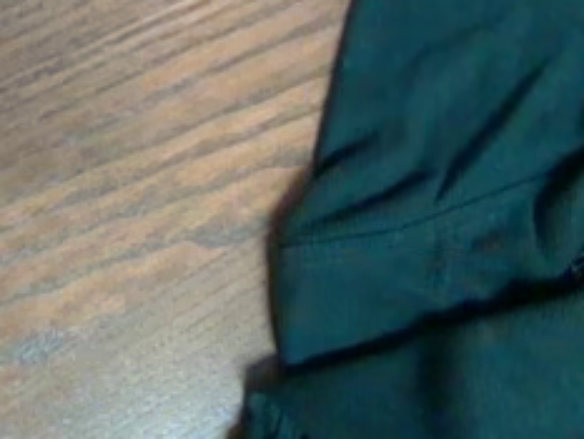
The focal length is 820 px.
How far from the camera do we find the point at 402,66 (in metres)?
0.34

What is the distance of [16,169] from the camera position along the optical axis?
0.29 m

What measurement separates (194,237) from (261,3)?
0.316 feet

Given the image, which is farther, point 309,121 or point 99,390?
point 309,121

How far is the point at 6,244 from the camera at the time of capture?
28.7 cm

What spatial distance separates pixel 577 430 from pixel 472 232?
82 mm

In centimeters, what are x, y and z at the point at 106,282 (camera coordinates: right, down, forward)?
(-6.9, 2.3, 29.5)

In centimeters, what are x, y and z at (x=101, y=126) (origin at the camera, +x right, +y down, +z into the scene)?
(-7.2, -3.5, 30.4)

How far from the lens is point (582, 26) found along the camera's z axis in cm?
35.6

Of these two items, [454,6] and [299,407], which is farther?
[454,6]

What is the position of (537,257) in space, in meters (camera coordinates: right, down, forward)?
(0.094, 0.016, 0.339)

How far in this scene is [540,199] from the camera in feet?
1.13

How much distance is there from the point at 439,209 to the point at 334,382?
7.9 cm

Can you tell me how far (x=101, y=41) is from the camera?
309 millimetres

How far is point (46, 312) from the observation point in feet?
0.94

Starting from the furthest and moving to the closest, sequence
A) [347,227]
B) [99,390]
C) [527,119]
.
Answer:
[527,119] > [347,227] > [99,390]

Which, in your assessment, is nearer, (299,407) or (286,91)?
(299,407)

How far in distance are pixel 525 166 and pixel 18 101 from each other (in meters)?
0.20

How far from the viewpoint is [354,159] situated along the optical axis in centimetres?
32.1

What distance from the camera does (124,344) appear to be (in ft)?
0.96

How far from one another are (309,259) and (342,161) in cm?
4.2

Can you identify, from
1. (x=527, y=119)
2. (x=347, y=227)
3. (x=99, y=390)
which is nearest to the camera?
(x=99, y=390)

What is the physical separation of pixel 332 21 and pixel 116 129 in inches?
3.80
